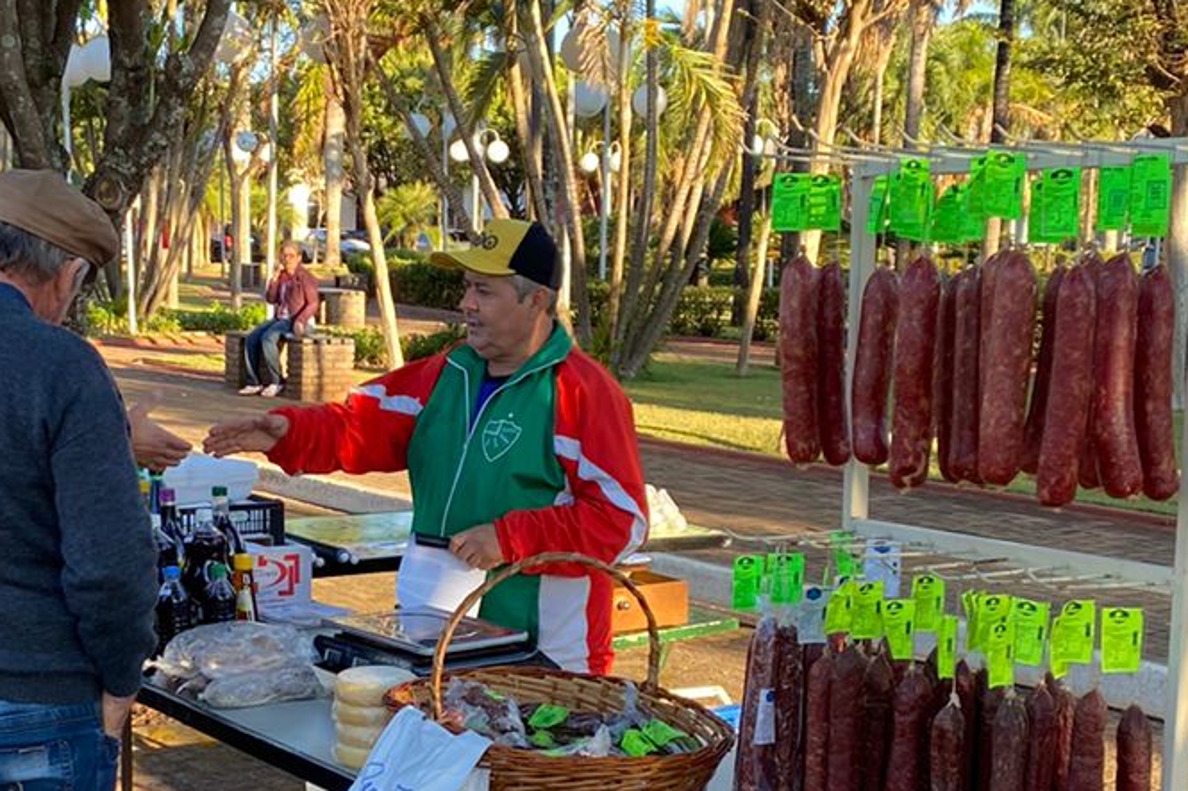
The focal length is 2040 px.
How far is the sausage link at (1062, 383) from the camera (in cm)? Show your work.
Edges: (1077, 260), (1056, 508)
True size ≈ 36.7 cm
Size in the image = √((1077 - 1056)² + (508 - 260)²) = 249 px
Distance from the camera = focal length × true size / size in the image = 2040 × 36.7 / 249 = 300.7 cm
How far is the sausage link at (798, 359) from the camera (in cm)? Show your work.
Edges: (800, 252), (800, 466)
True size ≈ 37.4 cm
Size in the image = 466 - 252 = 214 px
Distance from the camera = focal length × true size / size in the image = 2040 × 37.4 / 214 = 356.5 cm
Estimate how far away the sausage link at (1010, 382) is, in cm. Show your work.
Edges: (1007, 248), (1004, 487)
True size ≈ 36.3 cm
Size in the image = √((1007 - 1004)² + (487 - 248)²) = 239 px
Distance from the camera = focal length × true size / size in the image = 2040 × 36.3 / 239 = 309.8 cm
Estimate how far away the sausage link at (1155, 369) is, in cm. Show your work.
Edges: (1152, 267), (1157, 502)
True size ≈ 34.1 cm
Size in the image = √((1157 - 1152)² + (502 - 267)²) = 235 px
Distance from the camera = focal length × true size / size in the image = 2040 × 34.1 / 235 = 296.0 cm
